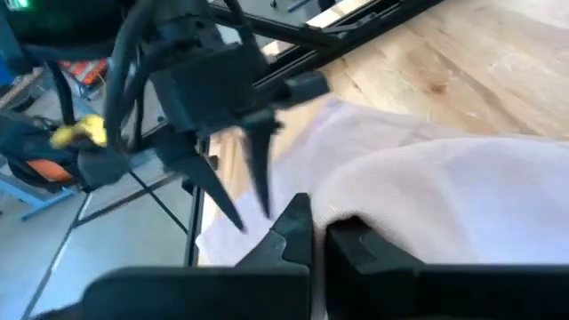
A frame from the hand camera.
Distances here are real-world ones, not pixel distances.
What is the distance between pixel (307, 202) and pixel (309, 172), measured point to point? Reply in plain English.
Taking depth into account, pixel (307, 202) and pixel (309, 172) are 19.7 centimeters apart.
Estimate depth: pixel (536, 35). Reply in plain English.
Along the camera's viewing axis, pixel (536, 35) is 26.8 centimeters out.
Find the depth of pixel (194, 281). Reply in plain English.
Judging by eye, pixel (194, 281) is 3.4 centimeters from the camera.
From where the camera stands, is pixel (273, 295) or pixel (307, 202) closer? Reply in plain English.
Measured from the camera, the closer of pixel (273, 295) and pixel (307, 202) is pixel (273, 295).
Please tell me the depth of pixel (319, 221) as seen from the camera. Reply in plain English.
The picture puts pixel (319, 221) at a depth of 8.4 centimeters.
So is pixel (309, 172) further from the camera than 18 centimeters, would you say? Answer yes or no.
Yes.
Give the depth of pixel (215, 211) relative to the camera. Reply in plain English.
Measured from the camera, pixel (215, 211) is 32.5 centimeters away.
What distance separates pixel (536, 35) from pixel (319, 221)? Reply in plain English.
The straight-line distance between pixel (536, 35) and pixel (319, 221) is 32.0 centimeters.
